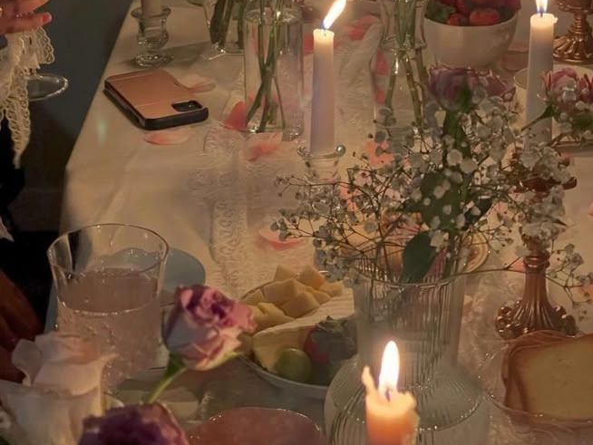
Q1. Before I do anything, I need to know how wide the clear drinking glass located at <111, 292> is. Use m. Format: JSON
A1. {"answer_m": 0.08}

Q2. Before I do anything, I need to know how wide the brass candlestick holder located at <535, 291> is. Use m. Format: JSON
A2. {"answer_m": 0.06}

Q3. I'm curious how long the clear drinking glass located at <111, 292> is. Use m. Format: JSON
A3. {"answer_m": 0.11}

